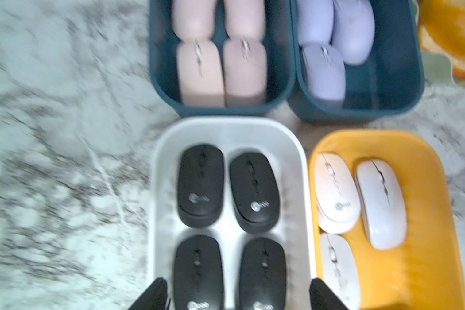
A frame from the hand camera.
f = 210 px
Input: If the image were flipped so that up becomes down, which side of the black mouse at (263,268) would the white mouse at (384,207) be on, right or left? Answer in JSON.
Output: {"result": "right"}
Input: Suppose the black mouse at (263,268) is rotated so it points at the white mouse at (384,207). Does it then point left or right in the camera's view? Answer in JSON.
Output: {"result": "right"}
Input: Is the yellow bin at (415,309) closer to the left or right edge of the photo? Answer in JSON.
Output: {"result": "right"}
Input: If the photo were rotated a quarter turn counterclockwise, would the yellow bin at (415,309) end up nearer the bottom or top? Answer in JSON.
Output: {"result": "top"}
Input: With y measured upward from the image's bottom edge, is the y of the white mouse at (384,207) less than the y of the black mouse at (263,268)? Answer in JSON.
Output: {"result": "no"}
